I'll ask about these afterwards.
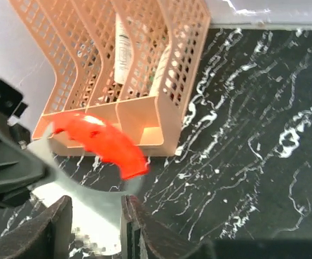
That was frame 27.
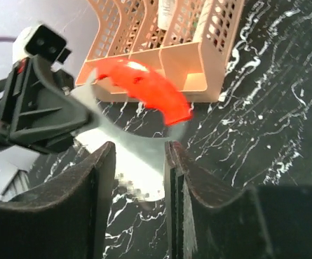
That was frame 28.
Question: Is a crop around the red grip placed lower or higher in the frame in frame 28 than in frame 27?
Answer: higher

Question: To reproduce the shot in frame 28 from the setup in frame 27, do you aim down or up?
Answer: down

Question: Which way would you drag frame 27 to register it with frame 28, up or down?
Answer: up

